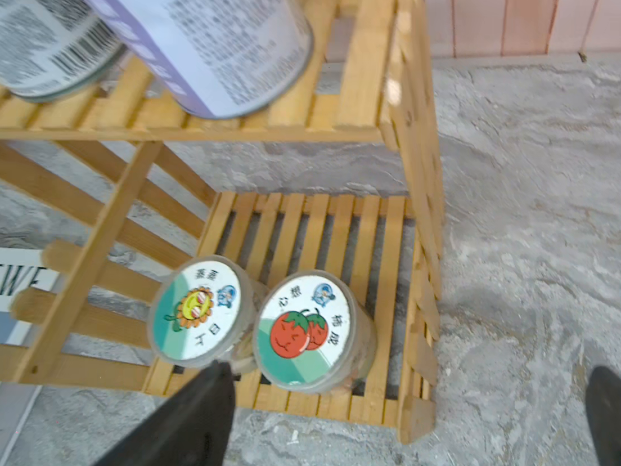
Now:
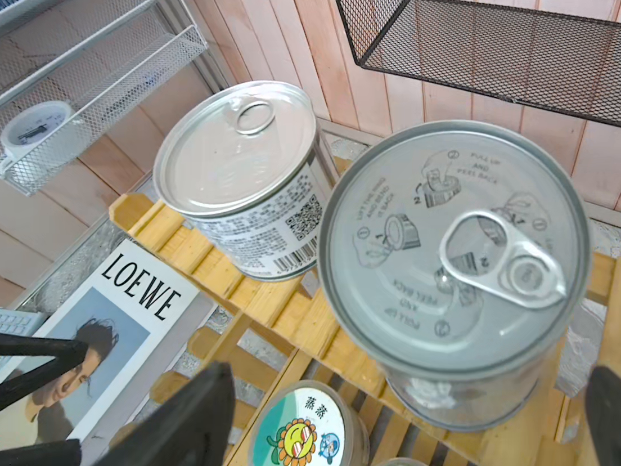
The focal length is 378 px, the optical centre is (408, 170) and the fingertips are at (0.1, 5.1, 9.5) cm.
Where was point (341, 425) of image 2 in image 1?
[233, 276]
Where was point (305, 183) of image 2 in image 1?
out of view
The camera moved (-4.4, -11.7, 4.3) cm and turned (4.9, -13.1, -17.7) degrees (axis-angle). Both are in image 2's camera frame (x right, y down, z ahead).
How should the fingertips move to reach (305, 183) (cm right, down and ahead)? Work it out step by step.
In image 1: out of view, so can't triangulate
Estimated depth: about 16.3 cm
Right of the camera = (x - centre x) * depth / focal length = (305 - 408) * 16.3 / 378 = -4.4 cm
Down from the camera = (y - centre y) * depth / focal length = (183 - 170) * 16.3 / 378 = 0.6 cm
Offset = (right, down, depth) - fingertips = (-4.4, 0.6, 16.3) - (0.1, 5.1, 9.5) = (-4.5, -4.5, 6.8) cm
Is that point where the fingertips would close? no
